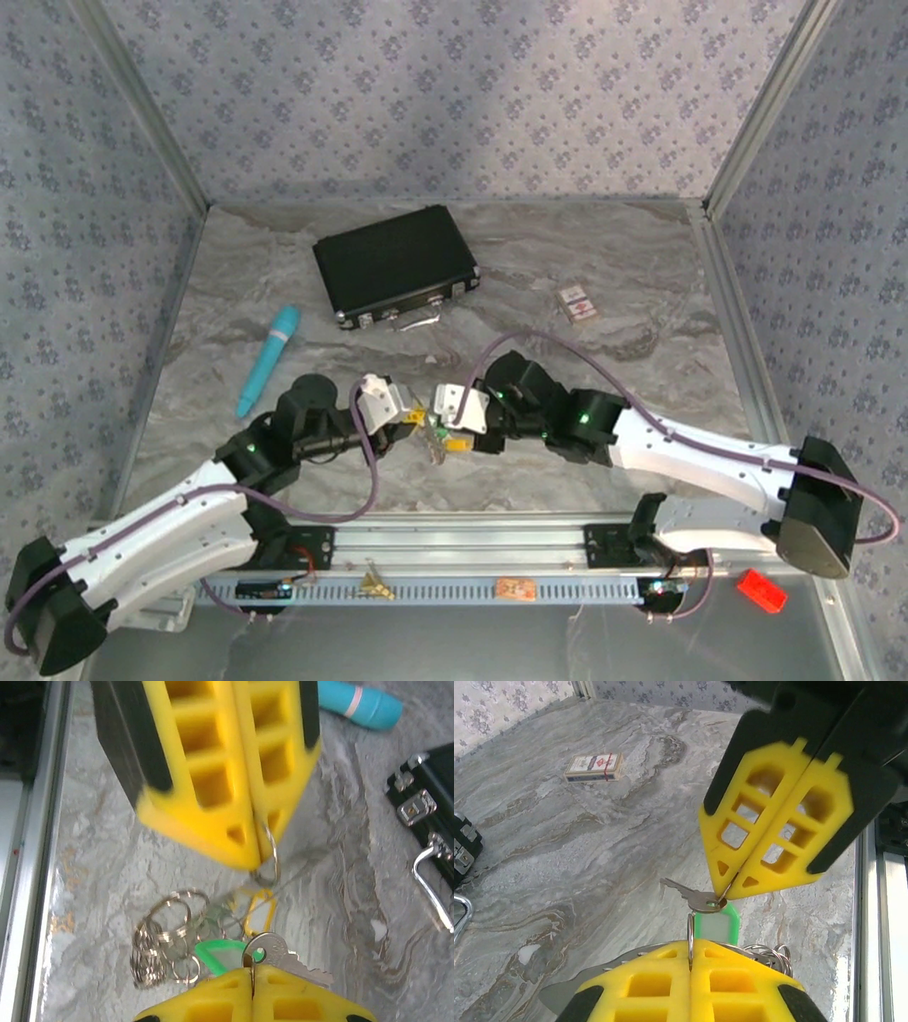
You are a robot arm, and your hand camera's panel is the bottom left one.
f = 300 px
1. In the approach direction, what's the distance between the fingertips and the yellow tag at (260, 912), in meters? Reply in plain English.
The along-axis distance from the fingertips to the yellow tag at (260, 912) works out to 0.160 m.
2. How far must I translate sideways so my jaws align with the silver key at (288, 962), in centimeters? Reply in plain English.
The left/right displacement of the silver key at (288, 962) relative to the tool tip is 1.2 cm right.
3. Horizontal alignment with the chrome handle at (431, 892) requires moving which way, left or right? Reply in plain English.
The side of the gripper that the chrome handle at (431, 892) is on is the right.
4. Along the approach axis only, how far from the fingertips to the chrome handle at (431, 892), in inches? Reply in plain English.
Counting only the direction the gripper points, the chrome handle at (431, 892) is ahead of the jaw tips by 8.5 in.
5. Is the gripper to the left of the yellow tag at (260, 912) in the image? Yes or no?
Yes
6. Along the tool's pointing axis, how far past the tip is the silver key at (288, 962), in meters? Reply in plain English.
Only counting the approach direction, the silver key at (288, 962) is forward of the fingertip plane by 0.006 m.
